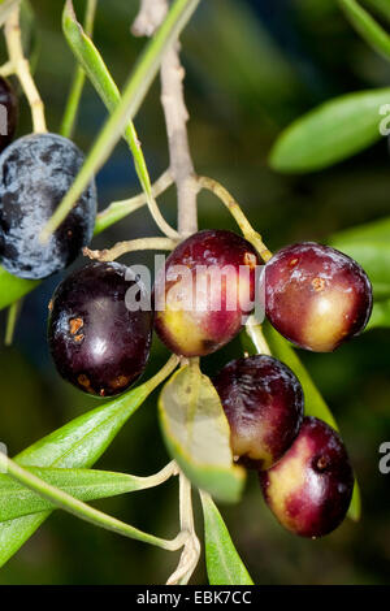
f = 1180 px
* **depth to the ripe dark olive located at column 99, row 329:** 5.8 inches
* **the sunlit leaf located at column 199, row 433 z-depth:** 5.2 inches
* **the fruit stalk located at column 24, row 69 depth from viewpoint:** 6.9 inches
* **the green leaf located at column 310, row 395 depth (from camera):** 6.9 inches
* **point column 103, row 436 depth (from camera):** 6.5 inches
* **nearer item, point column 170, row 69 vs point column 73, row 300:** point column 73, row 300
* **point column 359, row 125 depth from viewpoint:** 8.0 inches
